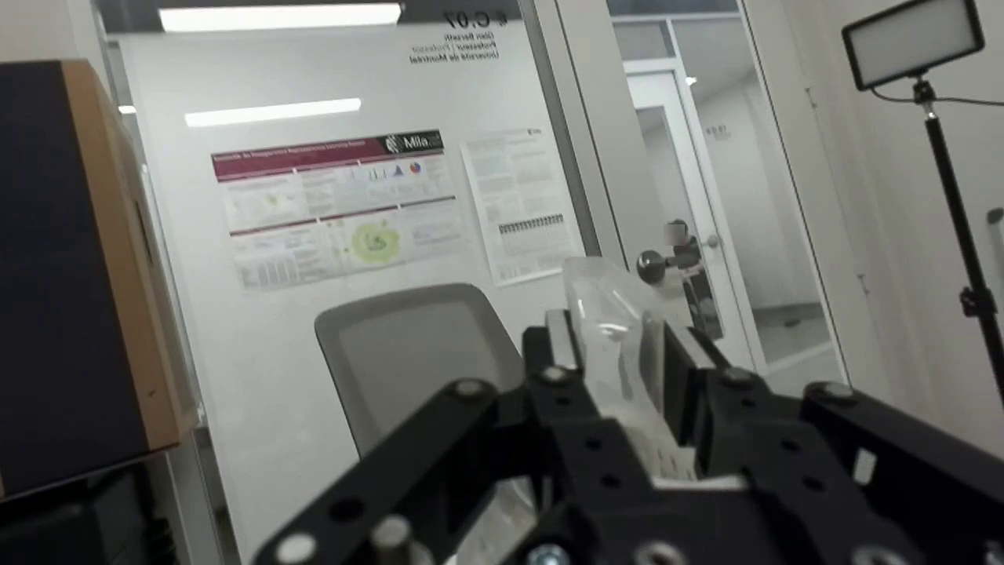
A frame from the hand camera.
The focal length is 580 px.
width of the poster at (340, 206) in scene (meters) = 0.47
the poster at (340, 206) camera depth (meters) = 2.05
the poster at (340, 206) len (meters) = 0.79
